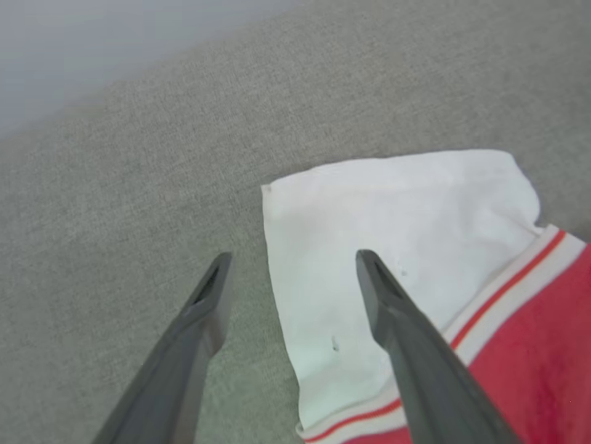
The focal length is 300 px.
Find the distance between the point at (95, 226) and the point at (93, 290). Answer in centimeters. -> 4.2 centimeters
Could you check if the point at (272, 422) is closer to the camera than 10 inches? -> Yes
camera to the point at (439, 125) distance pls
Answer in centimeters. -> 18.9 centimeters
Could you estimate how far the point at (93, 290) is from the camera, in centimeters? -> 19.4 centimeters
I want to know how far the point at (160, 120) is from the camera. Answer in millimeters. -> 213 millimeters
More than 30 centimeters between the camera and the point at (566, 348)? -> No
